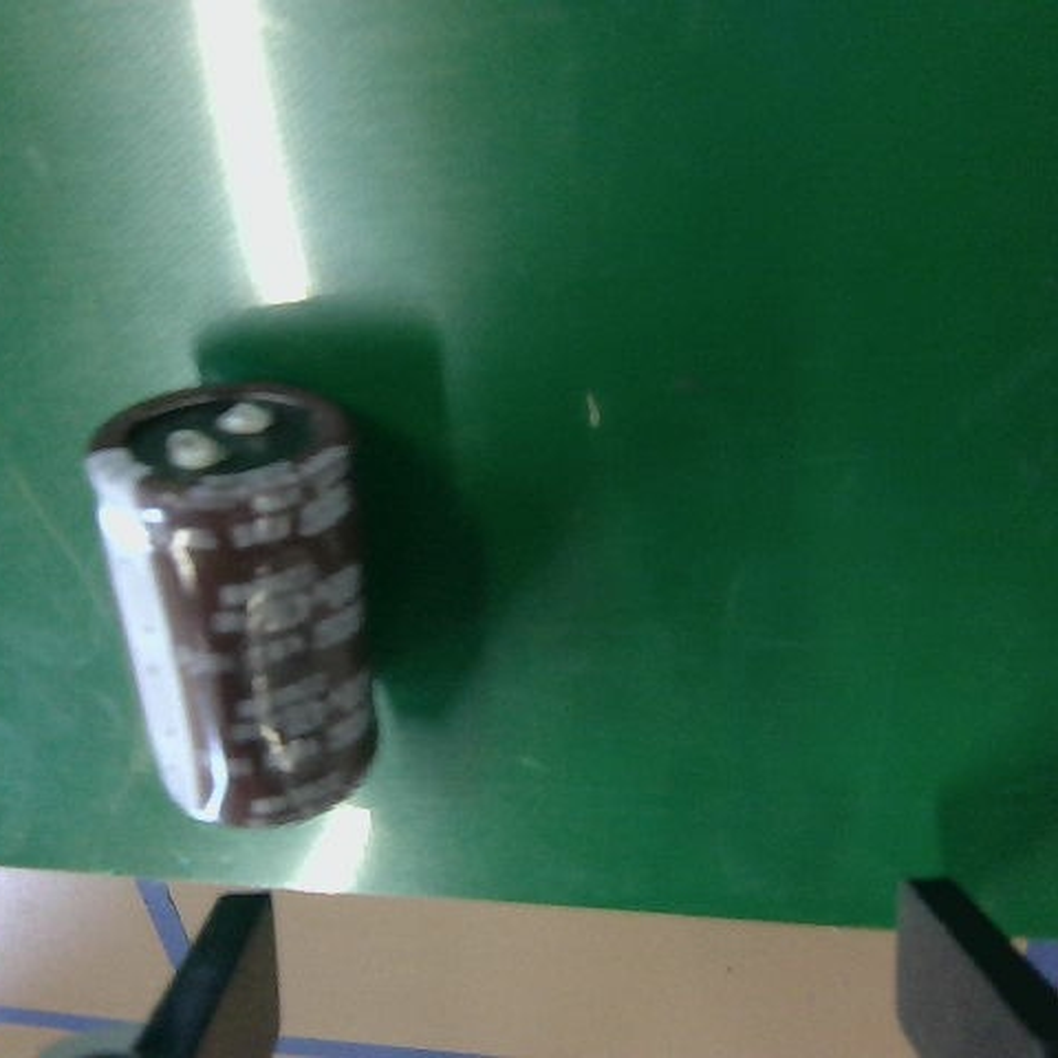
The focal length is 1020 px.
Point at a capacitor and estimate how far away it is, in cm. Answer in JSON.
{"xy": [225, 497], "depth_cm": 10.7}
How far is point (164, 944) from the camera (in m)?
0.315
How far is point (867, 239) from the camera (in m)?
0.107
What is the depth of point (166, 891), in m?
0.301
